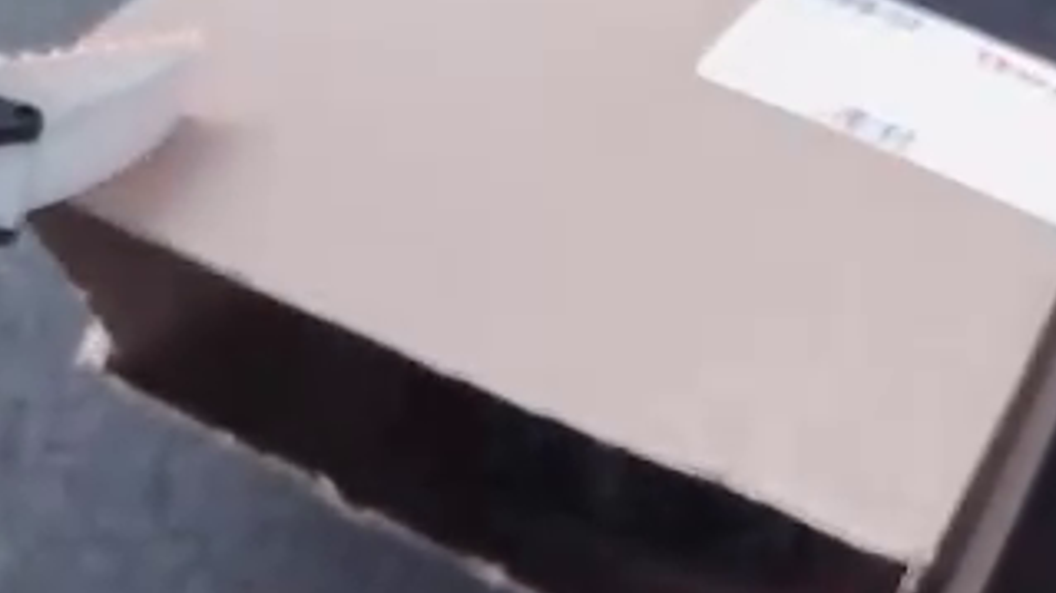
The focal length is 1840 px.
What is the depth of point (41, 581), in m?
0.45
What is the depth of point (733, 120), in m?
0.30
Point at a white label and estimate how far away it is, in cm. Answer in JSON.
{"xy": [835, 51], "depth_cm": 31.3}
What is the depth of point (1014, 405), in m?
0.27
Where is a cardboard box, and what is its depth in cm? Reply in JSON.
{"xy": [667, 273], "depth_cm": 28.0}
